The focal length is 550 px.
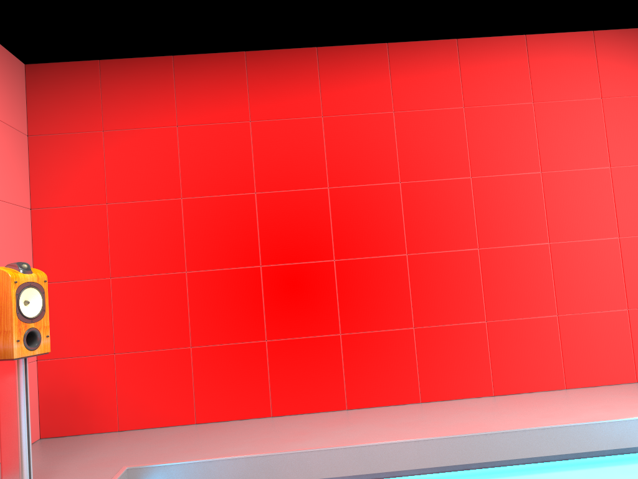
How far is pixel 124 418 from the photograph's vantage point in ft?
11.8

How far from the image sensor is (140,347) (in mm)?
3648

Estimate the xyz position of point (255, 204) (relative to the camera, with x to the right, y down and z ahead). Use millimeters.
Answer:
(-435, -235, 3761)

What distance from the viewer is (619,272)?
3841 millimetres

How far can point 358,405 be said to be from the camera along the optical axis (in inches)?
145

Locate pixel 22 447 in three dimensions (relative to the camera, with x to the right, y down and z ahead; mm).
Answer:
(-1280, 896, 2382)

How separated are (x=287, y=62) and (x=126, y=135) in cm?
122

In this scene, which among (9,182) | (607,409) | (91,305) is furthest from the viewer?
(91,305)

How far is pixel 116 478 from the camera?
2.65 metres

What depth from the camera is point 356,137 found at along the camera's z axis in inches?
151

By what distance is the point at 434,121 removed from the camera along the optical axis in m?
3.87

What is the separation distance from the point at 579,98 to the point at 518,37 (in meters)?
0.61

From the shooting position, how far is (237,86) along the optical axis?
3.82m

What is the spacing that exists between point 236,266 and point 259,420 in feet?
3.34

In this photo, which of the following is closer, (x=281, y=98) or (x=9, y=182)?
(x=9, y=182)

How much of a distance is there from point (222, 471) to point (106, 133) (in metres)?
2.32

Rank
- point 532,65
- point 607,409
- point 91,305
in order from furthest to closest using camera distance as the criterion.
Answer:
1. point 532,65
2. point 91,305
3. point 607,409

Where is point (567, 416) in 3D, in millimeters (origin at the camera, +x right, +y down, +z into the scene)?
(1390, 990, 3086)

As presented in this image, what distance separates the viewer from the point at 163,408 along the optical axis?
143 inches

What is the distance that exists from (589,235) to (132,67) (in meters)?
3.37

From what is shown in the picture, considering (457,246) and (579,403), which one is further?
(457,246)

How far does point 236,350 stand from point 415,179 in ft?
5.52
